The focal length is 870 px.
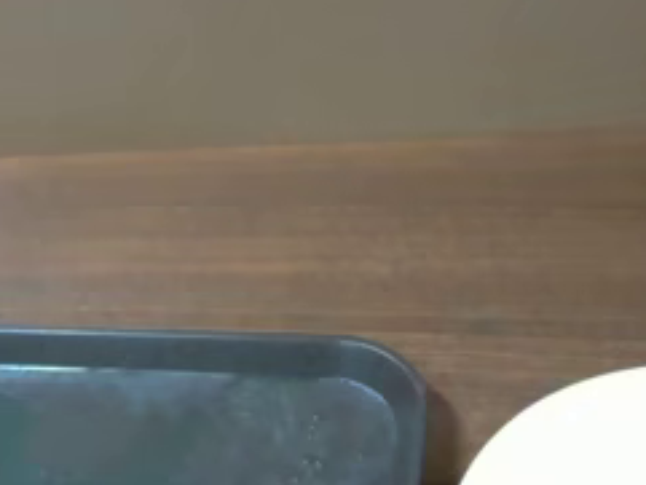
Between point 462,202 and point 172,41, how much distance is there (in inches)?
9.41

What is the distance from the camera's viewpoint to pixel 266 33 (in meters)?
0.59

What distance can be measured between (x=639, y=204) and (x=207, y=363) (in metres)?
0.26

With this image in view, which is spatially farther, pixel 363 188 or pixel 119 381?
pixel 363 188

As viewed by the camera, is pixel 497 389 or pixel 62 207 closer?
pixel 497 389

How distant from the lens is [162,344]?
41.9cm

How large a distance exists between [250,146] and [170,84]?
0.244 feet

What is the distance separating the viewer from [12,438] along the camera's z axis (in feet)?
1.27

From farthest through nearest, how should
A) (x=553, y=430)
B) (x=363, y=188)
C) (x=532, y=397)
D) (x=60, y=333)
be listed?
(x=363, y=188)
(x=60, y=333)
(x=532, y=397)
(x=553, y=430)

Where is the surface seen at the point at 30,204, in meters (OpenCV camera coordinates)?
(-0.205, -0.027, 0.602)

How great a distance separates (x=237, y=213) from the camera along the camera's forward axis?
556 mm

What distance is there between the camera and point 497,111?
60.0 centimetres

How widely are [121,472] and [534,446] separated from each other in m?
0.17

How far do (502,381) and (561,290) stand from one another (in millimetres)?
76

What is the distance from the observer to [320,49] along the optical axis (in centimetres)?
59.7

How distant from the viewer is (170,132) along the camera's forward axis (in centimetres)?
65.0

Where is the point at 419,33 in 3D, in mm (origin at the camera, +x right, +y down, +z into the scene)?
(64, -141, 579)

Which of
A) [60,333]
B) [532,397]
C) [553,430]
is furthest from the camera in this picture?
[60,333]

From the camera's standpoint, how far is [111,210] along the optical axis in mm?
582

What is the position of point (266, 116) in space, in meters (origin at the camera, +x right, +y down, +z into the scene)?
(-0.042, -0.093, 0.630)

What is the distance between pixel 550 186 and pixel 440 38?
12.5cm

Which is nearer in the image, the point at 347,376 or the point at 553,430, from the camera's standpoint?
the point at 553,430

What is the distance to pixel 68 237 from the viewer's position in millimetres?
555
